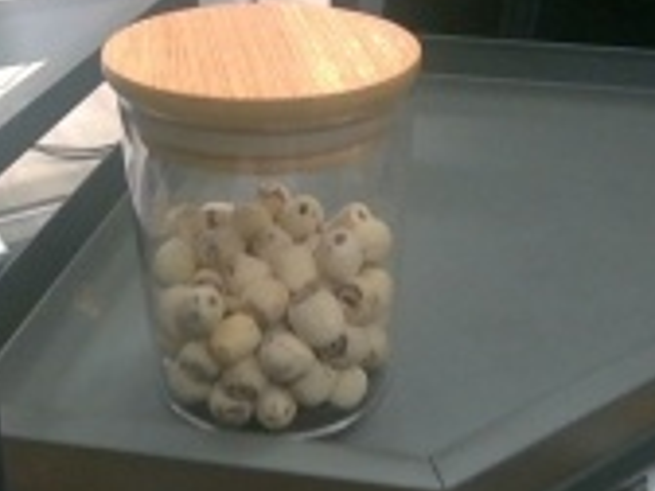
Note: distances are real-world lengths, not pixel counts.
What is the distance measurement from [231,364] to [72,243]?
0.335 ft

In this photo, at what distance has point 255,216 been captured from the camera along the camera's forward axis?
0.169m

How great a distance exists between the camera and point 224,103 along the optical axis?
15.4 cm

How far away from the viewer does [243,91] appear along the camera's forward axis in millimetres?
156

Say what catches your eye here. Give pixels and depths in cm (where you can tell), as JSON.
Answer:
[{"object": "glass jar", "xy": [263, 220]}, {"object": "dark six-sided tray stand", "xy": [641, 243], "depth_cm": 28.6}]

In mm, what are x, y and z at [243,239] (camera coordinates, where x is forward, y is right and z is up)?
(172, -17, 1)

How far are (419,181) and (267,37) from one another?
0.147 metres

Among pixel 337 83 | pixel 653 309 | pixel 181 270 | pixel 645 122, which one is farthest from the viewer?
pixel 645 122

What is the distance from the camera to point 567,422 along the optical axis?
0.586 ft

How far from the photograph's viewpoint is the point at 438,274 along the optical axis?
26.8cm

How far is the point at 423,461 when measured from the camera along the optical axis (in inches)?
6.58

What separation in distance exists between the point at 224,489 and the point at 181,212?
0.057 metres

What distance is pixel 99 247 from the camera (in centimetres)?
27.6

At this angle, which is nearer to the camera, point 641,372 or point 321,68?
point 321,68

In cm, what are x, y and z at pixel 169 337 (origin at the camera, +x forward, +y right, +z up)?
(19.4, -3.7, -2.1)

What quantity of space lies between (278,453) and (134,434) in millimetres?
31

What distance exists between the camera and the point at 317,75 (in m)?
0.165

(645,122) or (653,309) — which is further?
(645,122)
